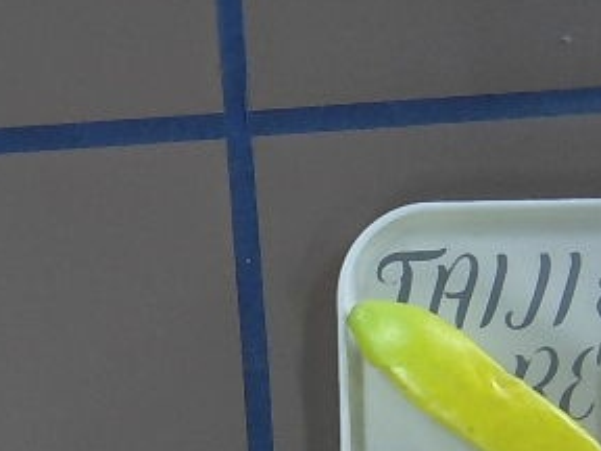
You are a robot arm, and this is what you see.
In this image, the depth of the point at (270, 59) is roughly 38 cm.
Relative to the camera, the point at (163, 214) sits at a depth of 37 cm.
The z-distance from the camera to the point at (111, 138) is 37 cm.
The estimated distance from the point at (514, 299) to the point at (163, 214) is 14 cm.
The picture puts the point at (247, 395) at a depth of 37 cm.
